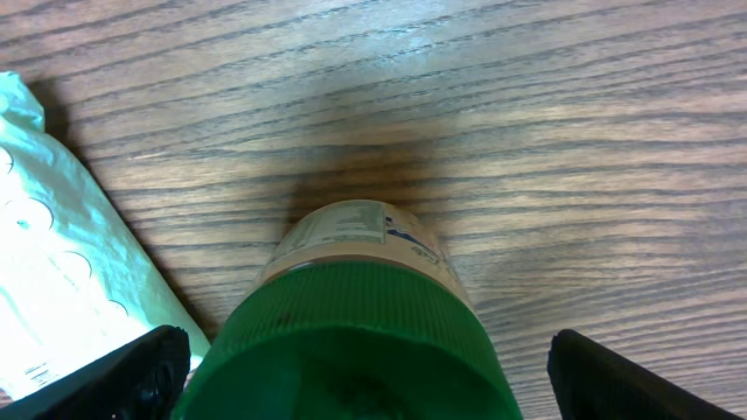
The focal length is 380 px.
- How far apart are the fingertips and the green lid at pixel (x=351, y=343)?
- 4.2 centimeters
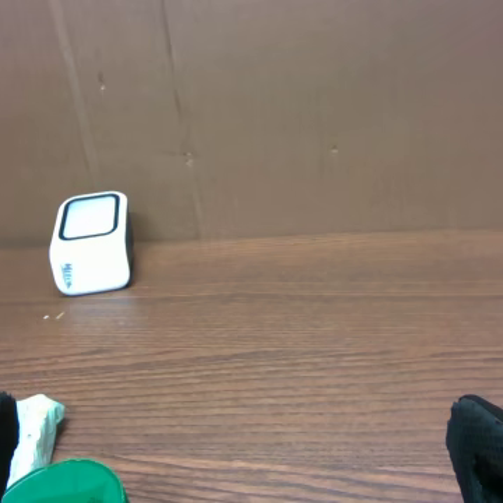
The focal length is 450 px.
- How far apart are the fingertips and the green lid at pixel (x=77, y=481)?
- 14.8 centimeters
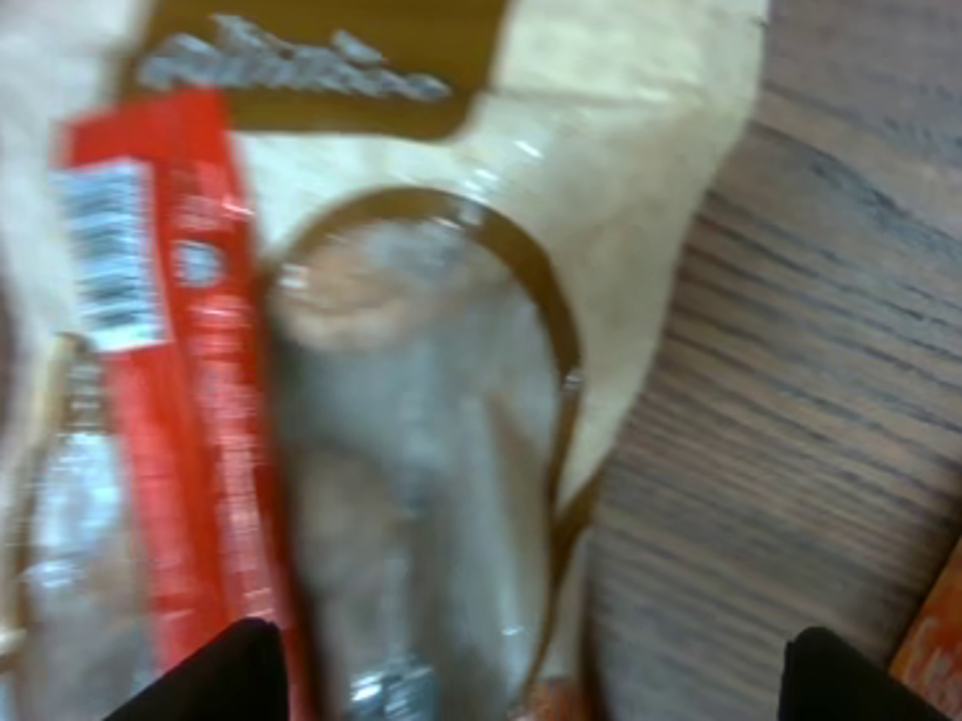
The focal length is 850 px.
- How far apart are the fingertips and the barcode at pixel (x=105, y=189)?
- 10.9 centimeters
